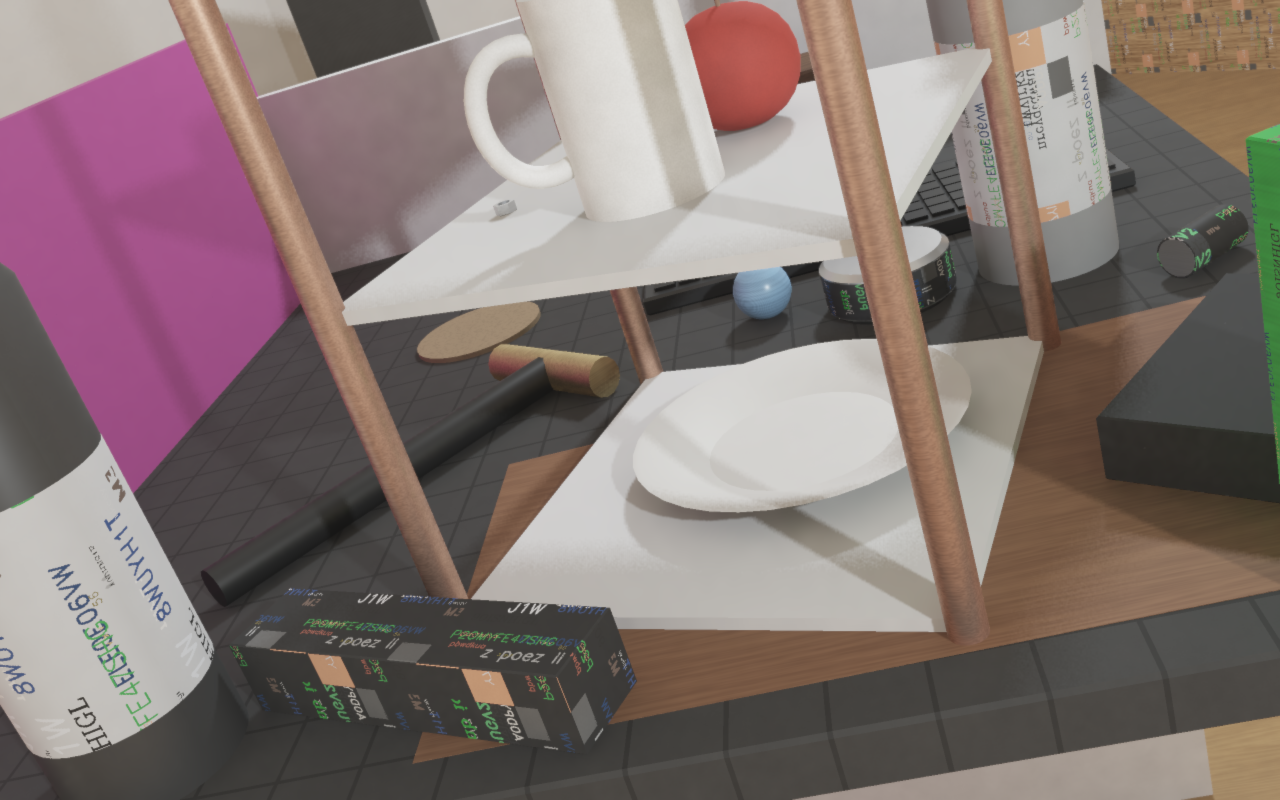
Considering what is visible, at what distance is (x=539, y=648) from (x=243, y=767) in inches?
6.46

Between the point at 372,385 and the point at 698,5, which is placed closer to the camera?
the point at 372,385

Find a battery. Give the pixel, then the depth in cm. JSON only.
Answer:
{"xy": [1202, 241], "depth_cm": 71.3}

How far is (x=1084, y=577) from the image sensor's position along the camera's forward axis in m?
0.51

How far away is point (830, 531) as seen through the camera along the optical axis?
58.1 centimetres

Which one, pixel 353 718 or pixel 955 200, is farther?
pixel 955 200

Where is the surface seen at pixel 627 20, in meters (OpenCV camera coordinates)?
(-0.005, -0.154, 0.505)

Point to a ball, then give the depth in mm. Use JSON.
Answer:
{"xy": [762, 292], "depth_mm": 833}

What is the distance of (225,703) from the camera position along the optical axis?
1.893ft

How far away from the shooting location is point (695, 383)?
2.554ft

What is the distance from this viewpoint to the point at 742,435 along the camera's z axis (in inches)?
27.03

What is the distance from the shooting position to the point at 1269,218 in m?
0.41

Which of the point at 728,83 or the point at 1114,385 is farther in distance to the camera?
the point at 1114,385

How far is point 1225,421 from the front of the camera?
518 millimetres

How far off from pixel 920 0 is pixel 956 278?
474mm

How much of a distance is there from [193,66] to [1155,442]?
951mm

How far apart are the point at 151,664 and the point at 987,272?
54.5 centimetres

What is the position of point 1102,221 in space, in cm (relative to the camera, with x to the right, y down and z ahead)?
(28.4, -11.0, 76.7)

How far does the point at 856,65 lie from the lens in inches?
15.73
